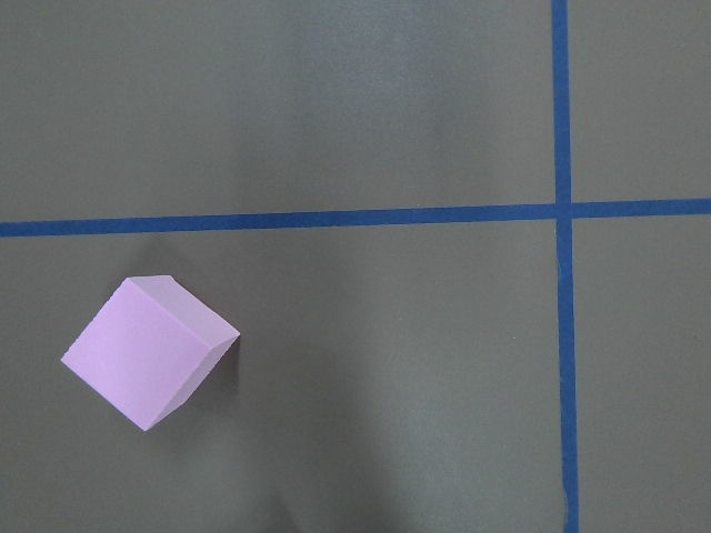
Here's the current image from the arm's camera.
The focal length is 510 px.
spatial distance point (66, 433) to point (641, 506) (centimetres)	39
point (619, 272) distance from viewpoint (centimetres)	34
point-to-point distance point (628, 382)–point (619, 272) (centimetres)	7
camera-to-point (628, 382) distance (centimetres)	34
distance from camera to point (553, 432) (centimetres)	34
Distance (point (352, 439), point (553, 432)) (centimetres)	13
